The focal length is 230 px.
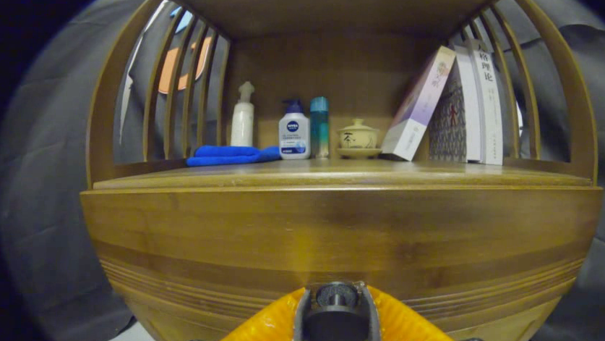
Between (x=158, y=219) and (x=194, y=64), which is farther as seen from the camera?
(x=194, y=64)

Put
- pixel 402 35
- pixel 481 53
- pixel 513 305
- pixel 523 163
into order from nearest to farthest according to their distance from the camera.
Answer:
pixel 513 305
pixel 523 163
pixel 481 53
pixel 402 35

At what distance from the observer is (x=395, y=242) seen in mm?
126

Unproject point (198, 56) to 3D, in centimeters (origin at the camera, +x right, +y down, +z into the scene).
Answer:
(-21.2, -26.0, 36.4)

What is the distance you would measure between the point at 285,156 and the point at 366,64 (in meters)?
0.298

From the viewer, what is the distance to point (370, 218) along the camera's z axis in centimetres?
12.8

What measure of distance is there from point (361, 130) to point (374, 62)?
0.218m

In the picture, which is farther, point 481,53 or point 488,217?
point 481,53

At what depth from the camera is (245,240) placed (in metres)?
0.141

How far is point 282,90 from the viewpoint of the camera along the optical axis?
49.4 cm

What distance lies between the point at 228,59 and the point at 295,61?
167 millimetres

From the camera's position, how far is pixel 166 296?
0.523 feet

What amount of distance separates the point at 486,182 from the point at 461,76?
28.1 cm

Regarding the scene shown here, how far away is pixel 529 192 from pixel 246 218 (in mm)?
199

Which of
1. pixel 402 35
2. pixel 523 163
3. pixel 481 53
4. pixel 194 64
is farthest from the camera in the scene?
pixel 402 35

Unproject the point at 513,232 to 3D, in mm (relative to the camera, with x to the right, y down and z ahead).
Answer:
(150, 46, 109)

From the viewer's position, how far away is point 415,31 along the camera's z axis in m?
0.407

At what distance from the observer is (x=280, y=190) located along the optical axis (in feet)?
0.443

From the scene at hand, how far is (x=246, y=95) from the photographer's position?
1.565 feet

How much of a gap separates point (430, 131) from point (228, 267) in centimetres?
47.1

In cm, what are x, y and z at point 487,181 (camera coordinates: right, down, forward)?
(11.8, 0.4, 11.5)

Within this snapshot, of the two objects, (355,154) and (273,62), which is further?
(273,62)

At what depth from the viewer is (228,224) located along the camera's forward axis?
0.142 m
